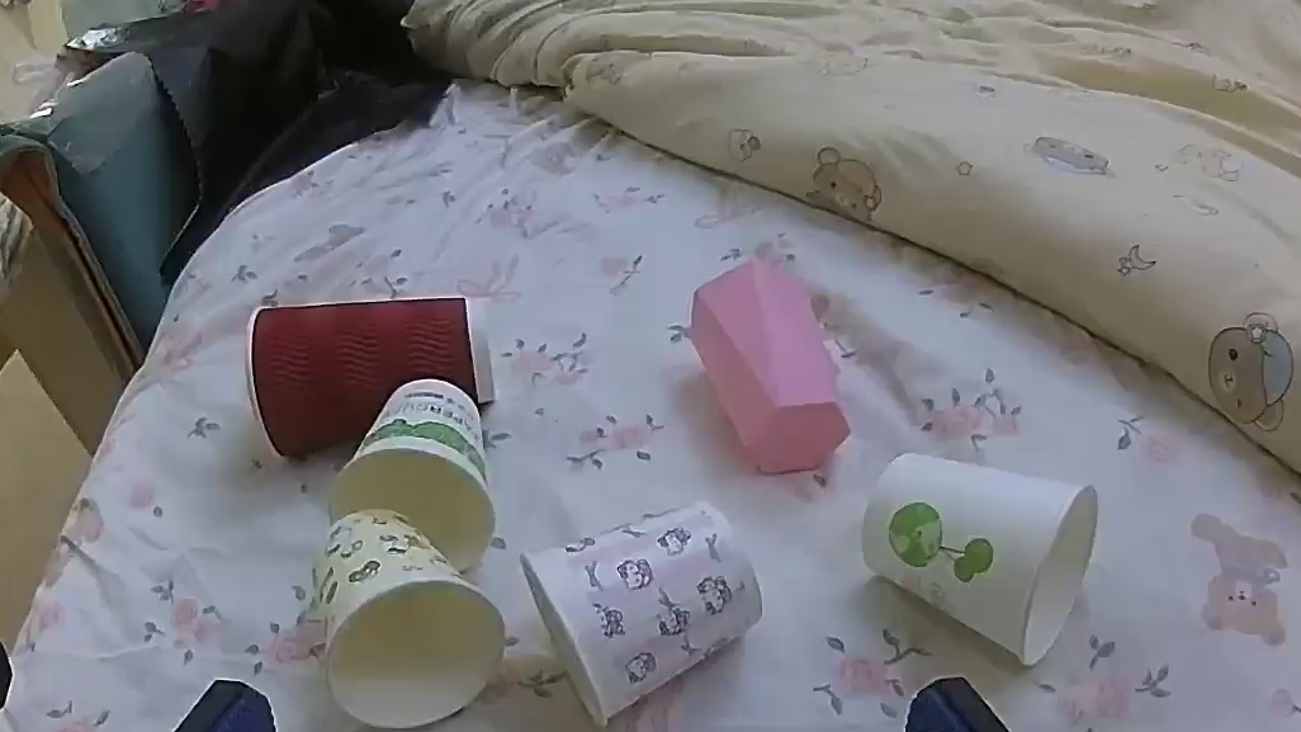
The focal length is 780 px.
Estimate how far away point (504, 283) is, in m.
0.53
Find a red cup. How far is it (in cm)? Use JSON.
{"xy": [327, 369], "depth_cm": 39.0}
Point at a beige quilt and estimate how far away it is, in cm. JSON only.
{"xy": [1215, 157], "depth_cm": 37.7}
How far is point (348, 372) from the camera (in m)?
0.39
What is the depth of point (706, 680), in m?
0.29
